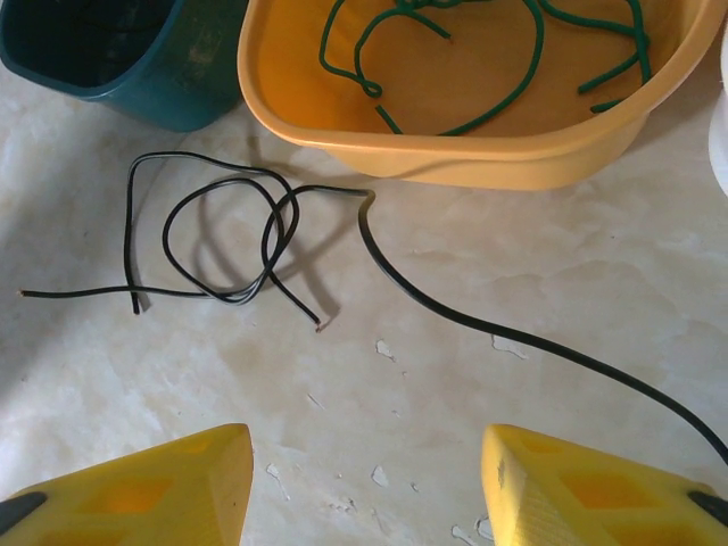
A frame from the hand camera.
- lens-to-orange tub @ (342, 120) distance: 9 inches.
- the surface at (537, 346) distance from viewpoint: 7 inches.
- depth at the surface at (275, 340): 9 inches.
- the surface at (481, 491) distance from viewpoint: 7 inches.
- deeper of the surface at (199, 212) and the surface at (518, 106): The surface at (199, 212).
